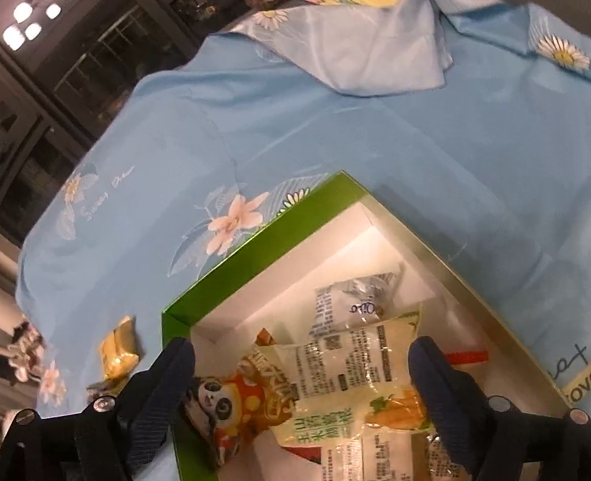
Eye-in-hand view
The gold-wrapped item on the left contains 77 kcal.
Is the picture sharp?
It is a bit soft, with small print on the packets hard to read.

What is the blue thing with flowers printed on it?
It is a piece of cloth, spread out like a sheet or table cover.

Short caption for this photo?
Snack packets in an open box

Is pixel x=97, y=290 less than 0.3 m out from the lens?
no

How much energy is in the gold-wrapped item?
The gold-wrapped item contains 77 kcal.

How far back from the lens is pixel x=253, y=263 in metres? Number only.
0.260

